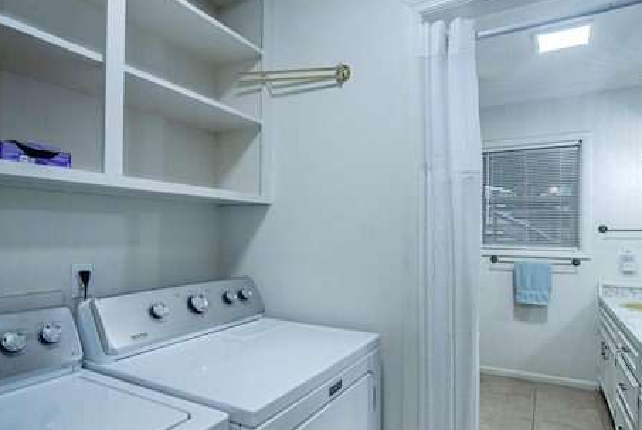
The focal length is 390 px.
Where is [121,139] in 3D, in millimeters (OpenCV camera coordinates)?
(-592, -220, 1136)

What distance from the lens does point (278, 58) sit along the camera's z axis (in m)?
1.86

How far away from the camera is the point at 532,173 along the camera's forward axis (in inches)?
150

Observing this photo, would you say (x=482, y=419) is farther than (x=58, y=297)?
Yes

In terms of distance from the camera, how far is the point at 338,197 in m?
1.70

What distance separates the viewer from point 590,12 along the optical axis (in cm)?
144

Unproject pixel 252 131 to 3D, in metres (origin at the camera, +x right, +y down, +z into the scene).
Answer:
(-0.33, -0.39, 1.87)

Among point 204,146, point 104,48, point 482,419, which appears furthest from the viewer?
point 482,419

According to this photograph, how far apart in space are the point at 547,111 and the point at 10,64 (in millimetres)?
3925

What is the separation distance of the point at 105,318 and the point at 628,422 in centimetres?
277

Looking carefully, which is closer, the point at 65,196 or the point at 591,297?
the point at 65,196

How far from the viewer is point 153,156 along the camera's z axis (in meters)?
1.66

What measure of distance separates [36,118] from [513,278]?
380 centimetres

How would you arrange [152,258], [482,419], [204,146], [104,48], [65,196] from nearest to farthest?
[104,48] < [65,196] < [152,258] < [204,146] < [482,419]

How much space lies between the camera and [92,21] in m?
1.41

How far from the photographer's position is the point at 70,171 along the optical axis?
103 cm

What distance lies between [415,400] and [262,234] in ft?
3.15

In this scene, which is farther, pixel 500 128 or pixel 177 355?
pixel 500 128

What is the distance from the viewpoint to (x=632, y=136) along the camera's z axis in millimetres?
3421

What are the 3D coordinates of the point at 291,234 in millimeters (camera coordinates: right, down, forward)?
(-142, 93, 1802)

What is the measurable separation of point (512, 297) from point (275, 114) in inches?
119

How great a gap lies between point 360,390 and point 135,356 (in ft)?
2.48

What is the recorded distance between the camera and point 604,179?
3.50 m
